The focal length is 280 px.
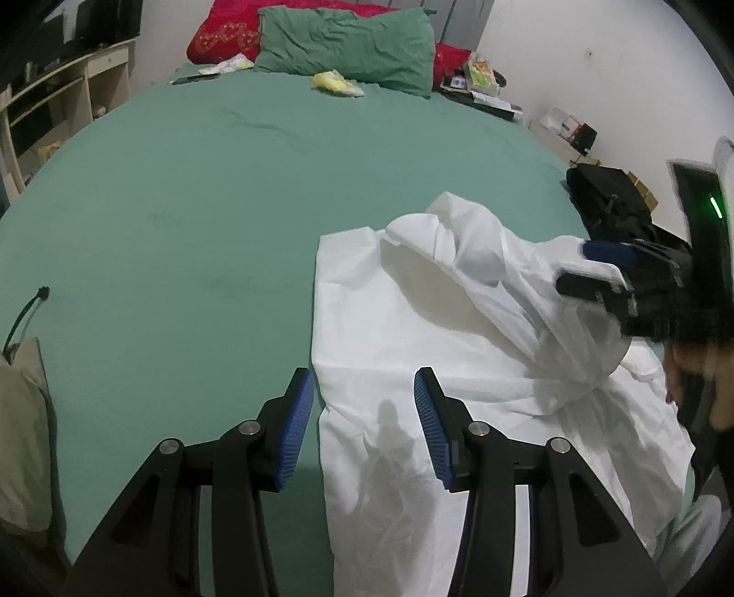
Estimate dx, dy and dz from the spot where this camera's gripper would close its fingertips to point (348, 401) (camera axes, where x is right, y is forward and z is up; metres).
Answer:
(-0.007, 0.023, -0.022)

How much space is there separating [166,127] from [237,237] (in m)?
0.351

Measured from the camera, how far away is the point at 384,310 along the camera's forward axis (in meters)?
0.198

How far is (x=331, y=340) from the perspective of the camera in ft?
0.573

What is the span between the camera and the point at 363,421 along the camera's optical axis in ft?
0.487

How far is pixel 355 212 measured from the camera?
264 millimetres

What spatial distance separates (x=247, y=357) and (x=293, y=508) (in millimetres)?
93

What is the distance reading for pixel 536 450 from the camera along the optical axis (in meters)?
0.067

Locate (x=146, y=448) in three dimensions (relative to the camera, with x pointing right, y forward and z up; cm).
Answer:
(-12.4, 11.0, -8.5)

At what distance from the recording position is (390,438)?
145 mm

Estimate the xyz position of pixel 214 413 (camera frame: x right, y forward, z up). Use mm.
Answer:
(-84, 136, -64)

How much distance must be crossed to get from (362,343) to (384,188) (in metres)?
0.199

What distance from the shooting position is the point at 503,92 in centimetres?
133.1

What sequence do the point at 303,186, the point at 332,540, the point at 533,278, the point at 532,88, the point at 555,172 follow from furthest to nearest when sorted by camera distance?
the point at 532,88
the point at 555,172
the point at 303,186
the point at 533,278
the point at 332,540

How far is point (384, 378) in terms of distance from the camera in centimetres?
16.5

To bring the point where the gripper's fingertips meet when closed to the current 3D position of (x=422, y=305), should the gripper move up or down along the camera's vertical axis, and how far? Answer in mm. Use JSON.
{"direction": "up", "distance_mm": 31}

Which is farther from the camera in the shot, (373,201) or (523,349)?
(373,201)

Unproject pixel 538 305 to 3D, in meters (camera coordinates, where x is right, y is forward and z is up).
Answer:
(0.126, 0.175, -0.003)

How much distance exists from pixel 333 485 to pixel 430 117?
0.720 m

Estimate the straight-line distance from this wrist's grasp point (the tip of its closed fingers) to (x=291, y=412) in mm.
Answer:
50

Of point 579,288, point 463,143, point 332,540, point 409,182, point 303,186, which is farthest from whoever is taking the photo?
point 463,143

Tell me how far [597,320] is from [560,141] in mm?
1997

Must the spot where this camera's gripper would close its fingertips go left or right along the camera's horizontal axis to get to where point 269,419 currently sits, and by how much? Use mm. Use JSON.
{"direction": "left", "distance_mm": 29}

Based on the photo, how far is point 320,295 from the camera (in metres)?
0.191

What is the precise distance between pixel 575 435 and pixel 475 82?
1235 millimetres

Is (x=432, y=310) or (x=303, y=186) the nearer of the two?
(x=432, y=310)

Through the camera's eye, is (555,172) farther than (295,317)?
Yes
